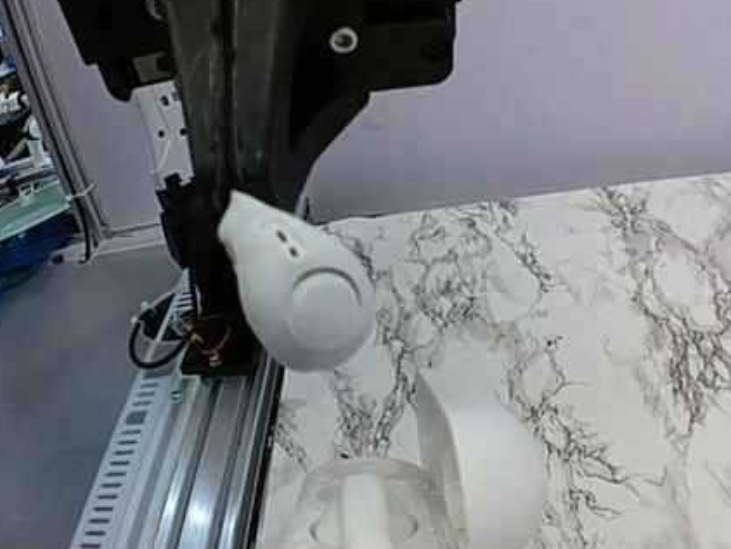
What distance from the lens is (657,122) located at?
66.9cm

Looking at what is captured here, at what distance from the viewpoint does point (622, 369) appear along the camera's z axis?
0.417 meters

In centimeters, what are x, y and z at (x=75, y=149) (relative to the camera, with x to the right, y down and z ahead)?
(-37.5, -16.3, 70.1)

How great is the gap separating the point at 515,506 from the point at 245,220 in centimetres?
5.1

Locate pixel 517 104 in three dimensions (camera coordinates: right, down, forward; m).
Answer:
(0.177, -0.199, 0.666)

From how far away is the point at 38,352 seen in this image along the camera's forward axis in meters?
0.569

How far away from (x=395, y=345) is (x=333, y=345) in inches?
16.38

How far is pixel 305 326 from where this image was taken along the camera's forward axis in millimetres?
71

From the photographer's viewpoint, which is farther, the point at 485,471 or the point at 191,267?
the point at 191,267

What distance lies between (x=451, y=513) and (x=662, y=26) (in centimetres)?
70.8

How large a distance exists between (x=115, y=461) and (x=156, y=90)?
291 mm

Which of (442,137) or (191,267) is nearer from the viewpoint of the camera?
(191,267)

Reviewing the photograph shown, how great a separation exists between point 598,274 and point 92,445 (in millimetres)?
466

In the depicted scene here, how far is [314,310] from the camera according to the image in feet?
0.232

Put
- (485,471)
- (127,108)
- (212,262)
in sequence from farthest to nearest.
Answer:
(127,108), (212,262), (485,471)

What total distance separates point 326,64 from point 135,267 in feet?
2.020

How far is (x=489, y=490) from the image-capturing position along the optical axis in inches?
2.81

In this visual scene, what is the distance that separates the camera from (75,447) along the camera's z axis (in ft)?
1.452

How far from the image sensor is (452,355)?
46.4 cm

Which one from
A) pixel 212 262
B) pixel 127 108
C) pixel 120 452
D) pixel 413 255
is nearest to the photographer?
pixel 120 452

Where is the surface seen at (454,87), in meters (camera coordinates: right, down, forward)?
(0.102, -0.214, 0.656)

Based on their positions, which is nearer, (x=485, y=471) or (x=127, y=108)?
(x=485, y=471)

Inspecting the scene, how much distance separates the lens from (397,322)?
51.0 centimetres
